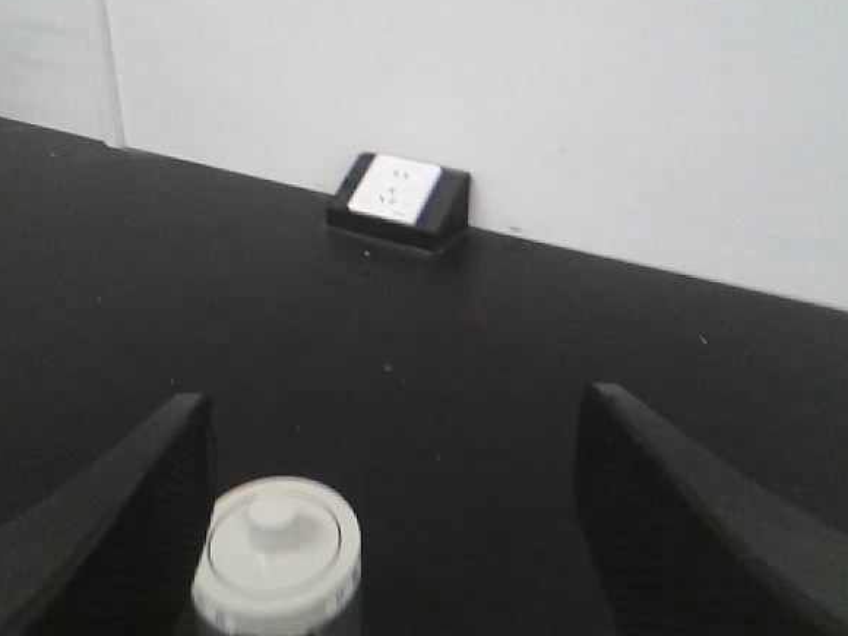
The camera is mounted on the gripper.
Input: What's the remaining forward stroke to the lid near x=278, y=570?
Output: 15.2 cm
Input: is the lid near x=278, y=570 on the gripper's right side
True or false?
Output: false
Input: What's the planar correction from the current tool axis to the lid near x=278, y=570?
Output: 5.0 cm left, 17.4 cm down
